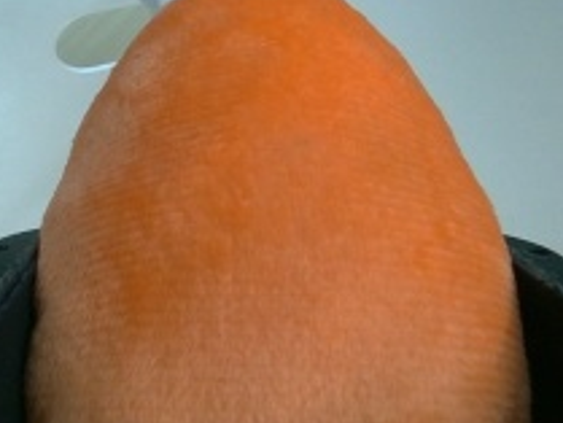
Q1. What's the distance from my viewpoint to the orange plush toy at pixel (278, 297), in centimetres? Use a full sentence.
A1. Looking through the camera, the orange plush toy at pixel (278, 297) is about 6.6 centimetres away.

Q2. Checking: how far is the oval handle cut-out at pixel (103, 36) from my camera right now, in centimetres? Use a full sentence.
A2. As far as I can tell, the oval handle cut-out at pixel (103, 36) is 32.4 centimetres from the camera.

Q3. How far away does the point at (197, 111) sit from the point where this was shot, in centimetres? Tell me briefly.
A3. The point at (197, 111) is at a depth of 7.5 centimetres.

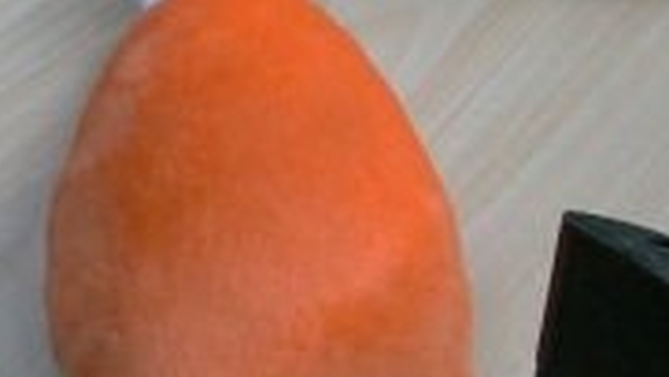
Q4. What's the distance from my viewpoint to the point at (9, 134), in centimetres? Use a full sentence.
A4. Looking through the camera, the point at (9, 134) is about 18.2 centimetres away.

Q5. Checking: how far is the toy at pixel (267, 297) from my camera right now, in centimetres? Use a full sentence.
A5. As far as I can tell, the toy at pixel (267, 297) is 12.3 centimetres from the camera.

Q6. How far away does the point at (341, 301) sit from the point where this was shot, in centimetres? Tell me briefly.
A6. The point at (341, 301) is at a depth of 12.6 centimetres.

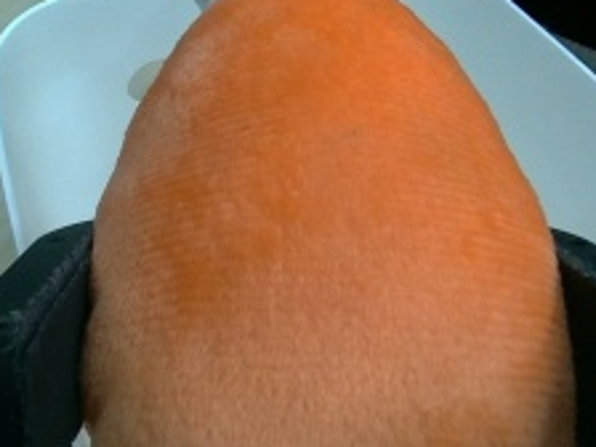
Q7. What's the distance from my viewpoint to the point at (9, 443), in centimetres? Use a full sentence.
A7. Looking through the camera, the point at (9, 443) is about 6.4 centimetres away.

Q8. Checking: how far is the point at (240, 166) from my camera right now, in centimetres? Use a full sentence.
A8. As far as I can tell, the point at (240, 166) is 7.1 centimetres from the camera.

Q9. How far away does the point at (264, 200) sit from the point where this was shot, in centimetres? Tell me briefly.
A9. The point at (264, 200) is at a depth of 6.9 centimetres.

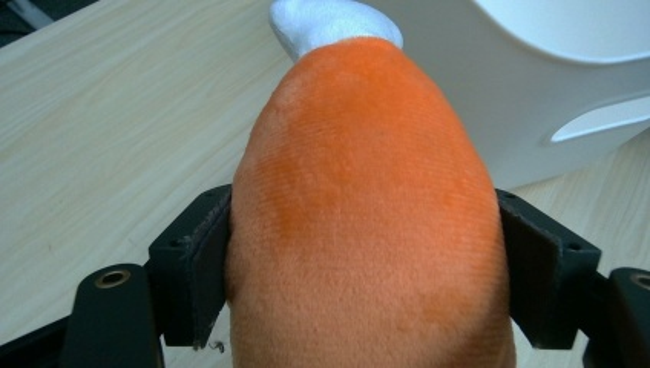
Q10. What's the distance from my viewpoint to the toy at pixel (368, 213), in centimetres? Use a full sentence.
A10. Looking through the camera, the toy at pixel (368, 213) is about 6.6 centimetres away.

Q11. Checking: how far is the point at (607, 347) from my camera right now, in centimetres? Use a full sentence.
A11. As far as I can tell, the point at (607, 347) is 6.3 centimetres from the camera.

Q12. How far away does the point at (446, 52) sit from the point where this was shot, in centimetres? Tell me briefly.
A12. The point at (446, 52) is at a depth of 16.6 centimetres.

